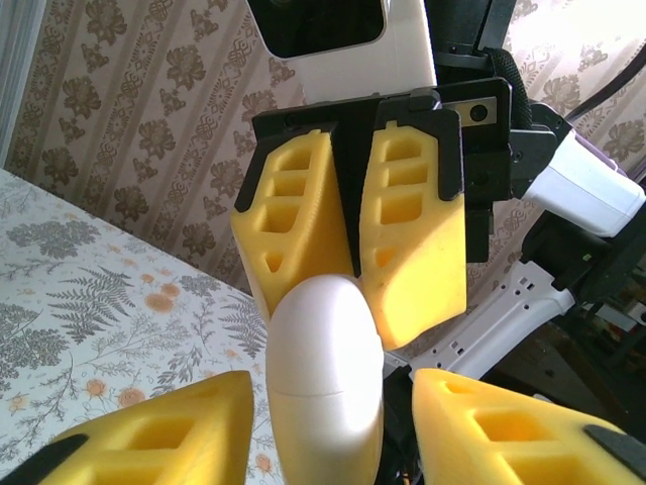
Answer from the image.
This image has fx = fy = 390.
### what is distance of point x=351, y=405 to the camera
6.9 centimetres

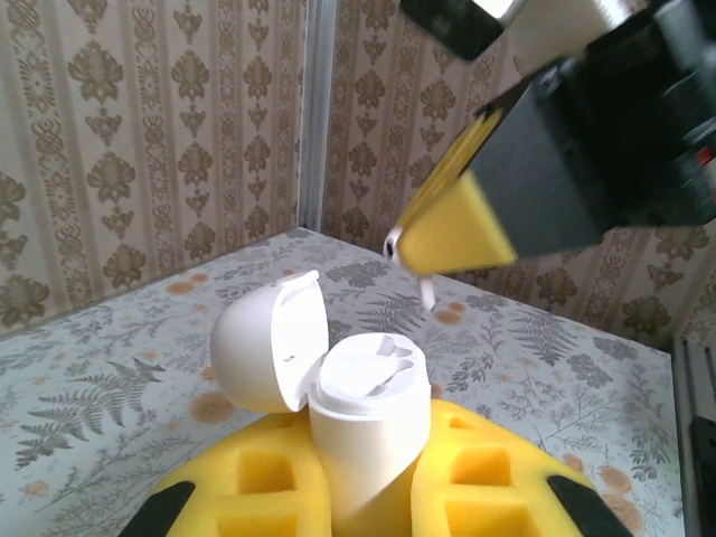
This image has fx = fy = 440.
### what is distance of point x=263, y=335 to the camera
6.6 centimetres

